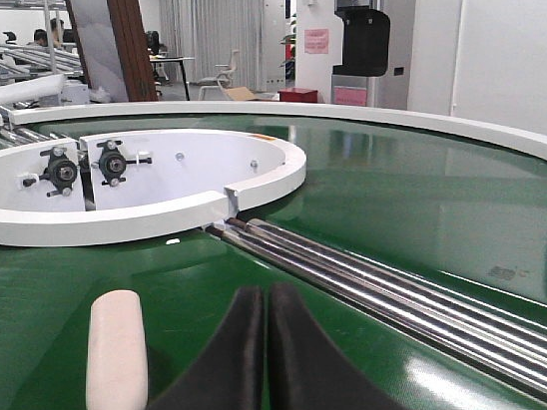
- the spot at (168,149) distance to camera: 46 in
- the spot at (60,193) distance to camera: 41 in
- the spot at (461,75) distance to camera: 141 in
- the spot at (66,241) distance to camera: 24 in
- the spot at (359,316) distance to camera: 18 in
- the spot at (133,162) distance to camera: 45 in
